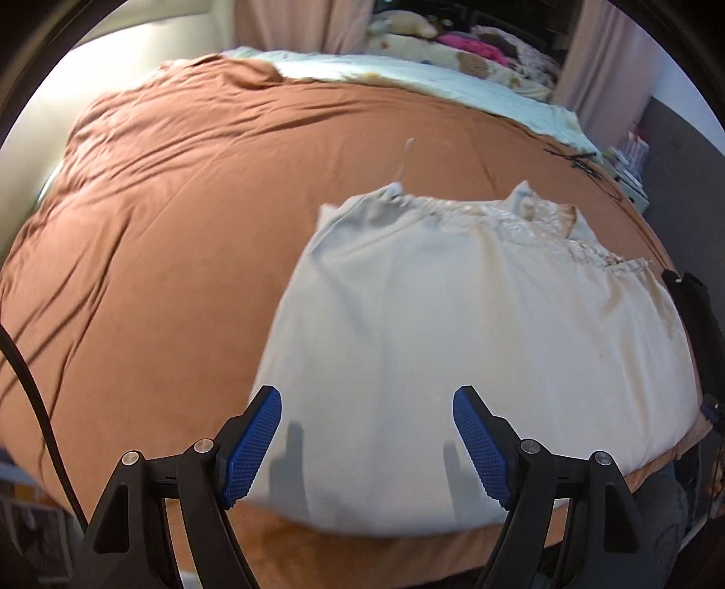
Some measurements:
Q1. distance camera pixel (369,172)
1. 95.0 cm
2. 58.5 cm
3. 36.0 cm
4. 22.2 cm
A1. 3

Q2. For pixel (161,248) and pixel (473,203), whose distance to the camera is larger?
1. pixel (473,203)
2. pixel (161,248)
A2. 1

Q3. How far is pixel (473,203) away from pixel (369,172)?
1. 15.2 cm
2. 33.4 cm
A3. 1

